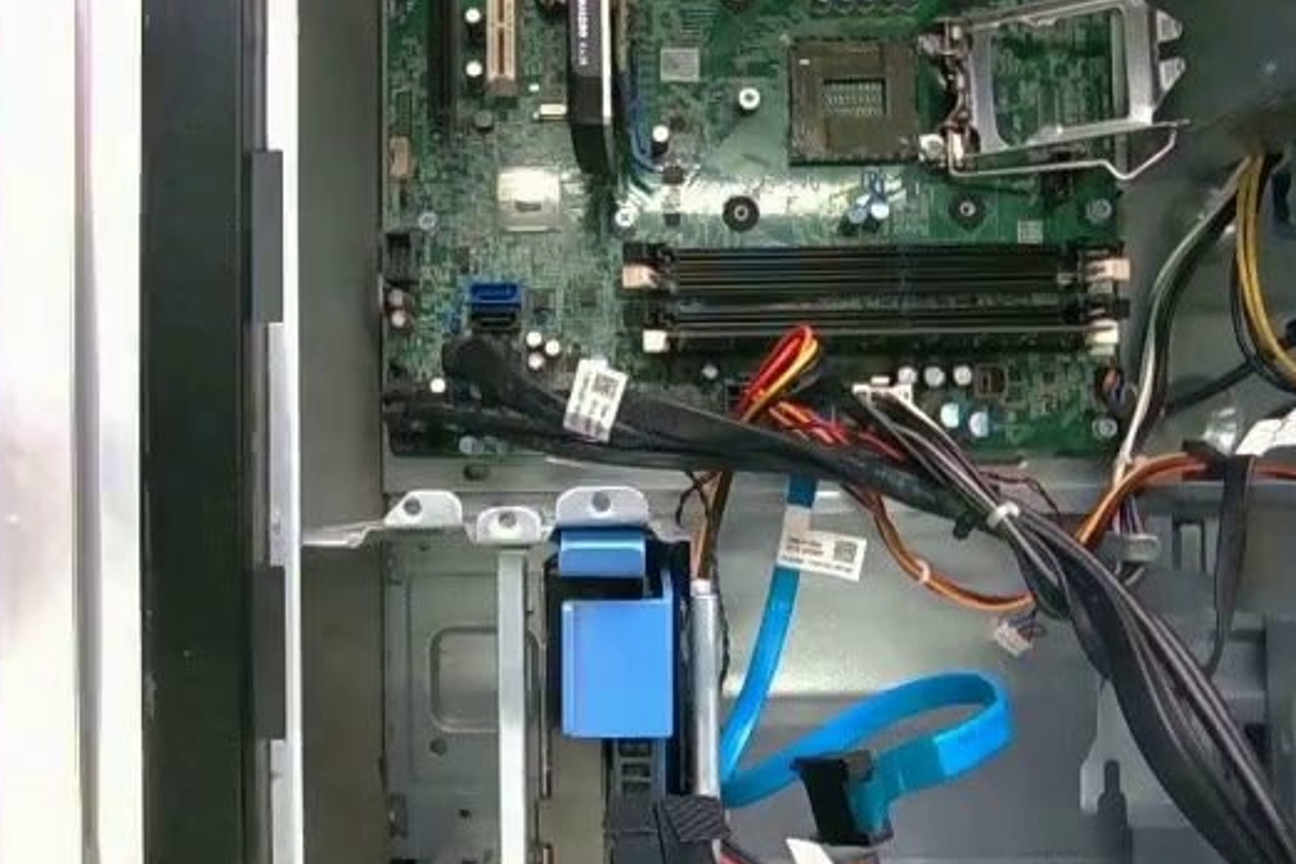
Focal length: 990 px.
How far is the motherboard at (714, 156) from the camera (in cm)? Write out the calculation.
Actual size: about 23.7 cm
Edge pixels: (386, 156), (1111, 156)
Size in pixels = 1111 - 386 = 725 px
Depth = focal length * actual size / size in pixels = 990 * 23.7 / 725 = 32.4 cm
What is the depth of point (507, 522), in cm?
19.1
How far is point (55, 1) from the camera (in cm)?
35.8
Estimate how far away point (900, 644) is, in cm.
34.0
